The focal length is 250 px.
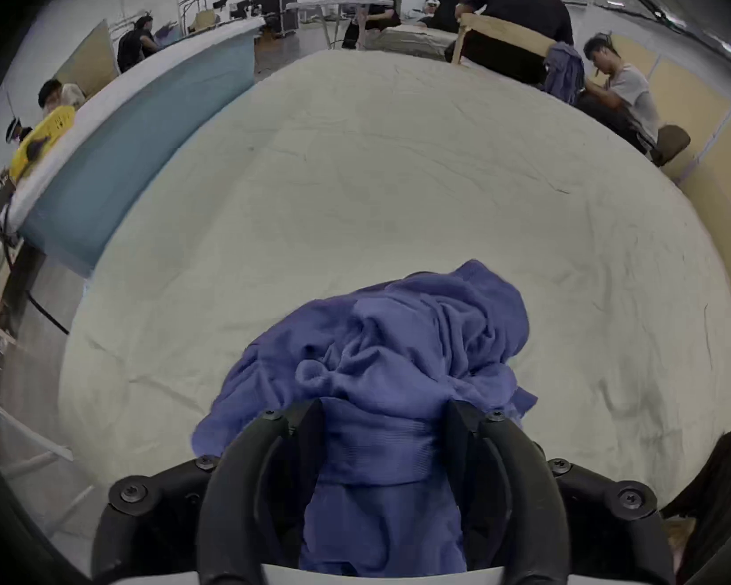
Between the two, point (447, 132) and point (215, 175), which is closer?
point (215, 175)

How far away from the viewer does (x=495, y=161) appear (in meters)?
0.284

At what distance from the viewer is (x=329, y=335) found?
130 mm

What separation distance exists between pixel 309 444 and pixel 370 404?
0.098ft

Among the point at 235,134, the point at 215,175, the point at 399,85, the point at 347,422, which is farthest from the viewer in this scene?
the point at 399,85

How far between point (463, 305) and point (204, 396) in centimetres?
18.4

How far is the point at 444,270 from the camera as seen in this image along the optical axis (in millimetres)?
202

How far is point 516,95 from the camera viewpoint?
18.29 inches

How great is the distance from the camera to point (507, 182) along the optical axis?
0.863 ft

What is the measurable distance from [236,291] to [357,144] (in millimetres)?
227

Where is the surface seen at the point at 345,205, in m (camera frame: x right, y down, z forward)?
(-0.019, -0.082, 0.231)

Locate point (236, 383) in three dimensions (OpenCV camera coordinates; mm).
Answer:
(-75, 52, 128)

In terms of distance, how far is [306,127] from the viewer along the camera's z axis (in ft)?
0.988

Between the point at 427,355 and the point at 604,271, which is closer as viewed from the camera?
the point at 427,355

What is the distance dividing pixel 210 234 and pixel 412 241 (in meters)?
0.193

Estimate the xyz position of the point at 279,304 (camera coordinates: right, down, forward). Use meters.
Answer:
(-0.065, 0.009, 0.184)

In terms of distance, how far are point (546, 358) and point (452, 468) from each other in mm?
144

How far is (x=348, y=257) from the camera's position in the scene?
0.205 m

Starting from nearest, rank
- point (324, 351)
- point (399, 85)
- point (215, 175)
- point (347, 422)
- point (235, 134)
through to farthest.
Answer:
point (347, 422), point (324, 351), point (215, 175), point (235, 134), point (399, 85)

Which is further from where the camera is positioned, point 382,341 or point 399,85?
point 399,85

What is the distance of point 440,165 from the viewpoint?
0.878ft

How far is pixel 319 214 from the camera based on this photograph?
22.5 cm

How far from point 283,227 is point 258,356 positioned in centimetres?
12.9
